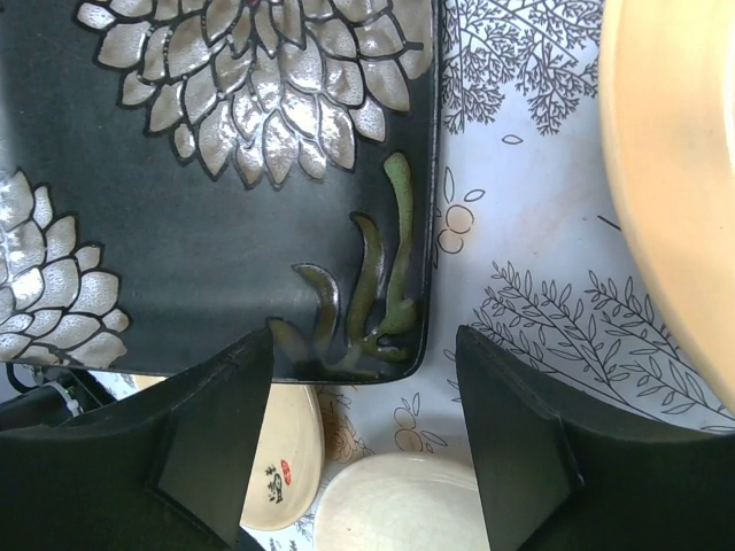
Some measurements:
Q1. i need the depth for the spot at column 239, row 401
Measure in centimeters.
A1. 11.3

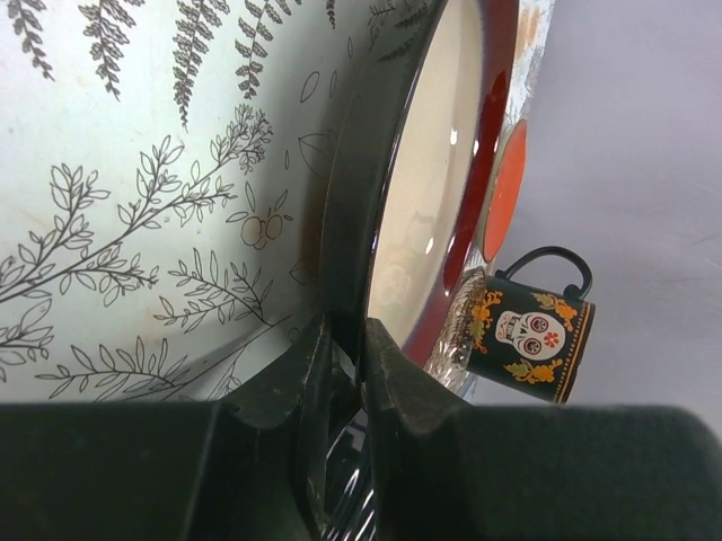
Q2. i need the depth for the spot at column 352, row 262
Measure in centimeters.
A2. 12.1

